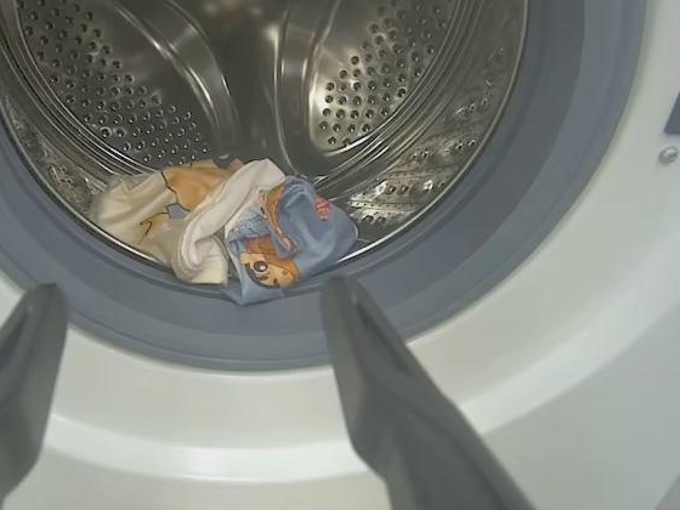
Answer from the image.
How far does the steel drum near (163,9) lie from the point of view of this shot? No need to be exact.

~54 cm

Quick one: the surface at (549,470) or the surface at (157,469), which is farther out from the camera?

the surface at (549,470)

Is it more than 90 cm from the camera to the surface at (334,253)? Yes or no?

no

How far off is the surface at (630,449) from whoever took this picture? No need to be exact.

~41 cm

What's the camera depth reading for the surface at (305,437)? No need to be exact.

~38 cm

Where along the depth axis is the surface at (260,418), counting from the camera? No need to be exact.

~37 cm

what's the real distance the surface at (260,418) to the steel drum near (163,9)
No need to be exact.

~39 cm

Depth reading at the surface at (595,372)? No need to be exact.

~37 cm

